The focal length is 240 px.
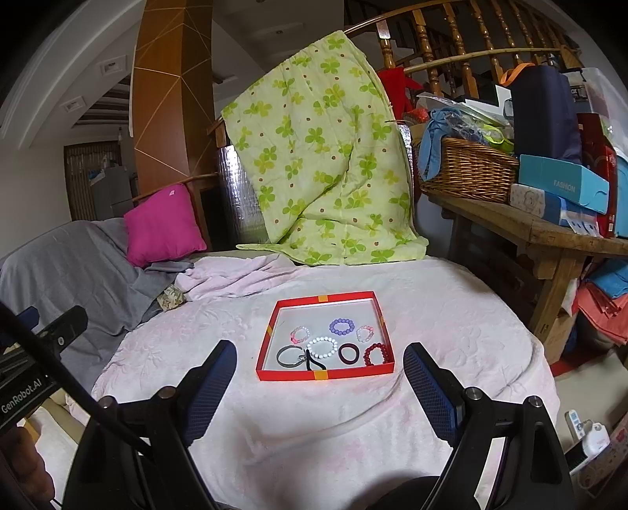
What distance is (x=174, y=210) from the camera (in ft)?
2.962

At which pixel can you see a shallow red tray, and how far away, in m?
(324, 375), 0.416 m

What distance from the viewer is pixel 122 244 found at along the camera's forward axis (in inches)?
32.69

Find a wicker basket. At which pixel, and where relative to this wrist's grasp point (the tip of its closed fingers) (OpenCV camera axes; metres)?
[467, 169], offset (0.509, -0.405, 0.522)

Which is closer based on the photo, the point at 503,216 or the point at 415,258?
the point at 503,216

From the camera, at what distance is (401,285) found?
2.334 feet

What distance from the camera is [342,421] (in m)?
0.338

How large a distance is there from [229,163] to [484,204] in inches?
47.06

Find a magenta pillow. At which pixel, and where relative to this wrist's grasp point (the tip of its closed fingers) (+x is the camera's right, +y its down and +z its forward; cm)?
(163, 226), offset (-67.3, -25.6, 74.3)

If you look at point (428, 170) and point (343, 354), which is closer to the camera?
point (343, 354)

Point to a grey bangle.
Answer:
(289, 356)

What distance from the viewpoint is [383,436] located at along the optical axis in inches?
11.91

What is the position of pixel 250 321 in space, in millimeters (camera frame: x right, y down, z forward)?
(-186, 122, 637)

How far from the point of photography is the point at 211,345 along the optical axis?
0.547 m

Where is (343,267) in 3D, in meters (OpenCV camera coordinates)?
(0.092, -0.035, 0.894)

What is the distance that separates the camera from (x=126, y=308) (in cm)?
68.0

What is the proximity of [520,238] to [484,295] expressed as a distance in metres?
0.223

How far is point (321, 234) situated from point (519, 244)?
79.6cm

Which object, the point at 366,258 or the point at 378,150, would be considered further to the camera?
the point at 378,150

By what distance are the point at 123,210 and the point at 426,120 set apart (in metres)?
4.436

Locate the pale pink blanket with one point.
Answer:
(314,424)

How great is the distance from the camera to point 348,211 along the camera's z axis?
105.1cm

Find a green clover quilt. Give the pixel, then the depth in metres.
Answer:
(325, 165), 1.018 metres
